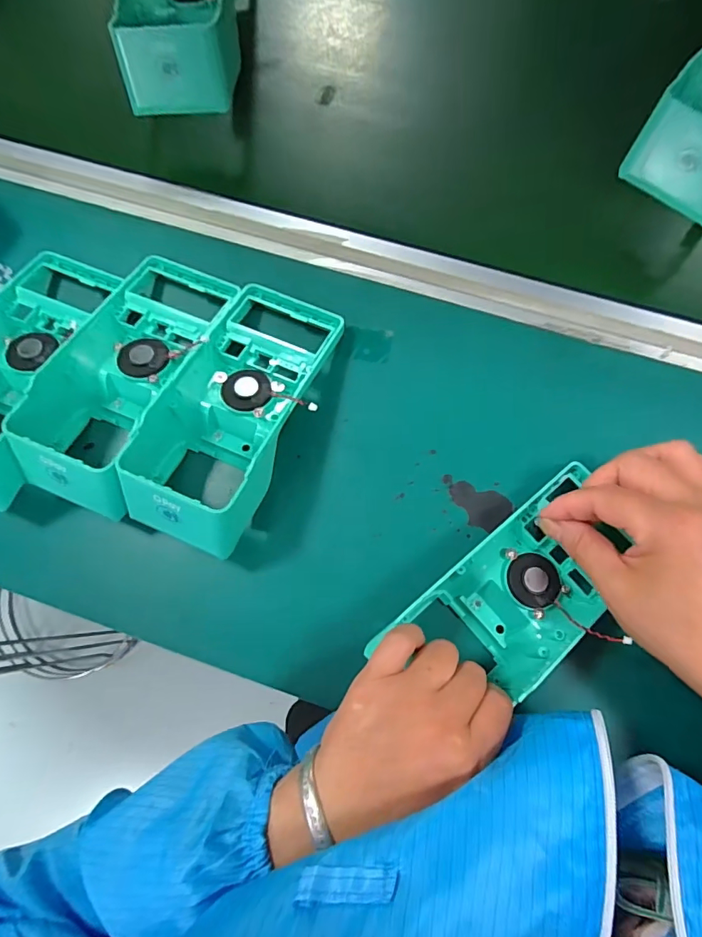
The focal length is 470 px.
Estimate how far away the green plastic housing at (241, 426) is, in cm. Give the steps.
Opposite edges: (279, 293), (164, 534)
Real size: about 18.1 cm
Size in the image = sqrt((279 - 164)^2 + (534 - 293)^2) = 267 px
Depth = focal length * real size / size in the image = 470 * 18.1 / 267 = 31.9 cm
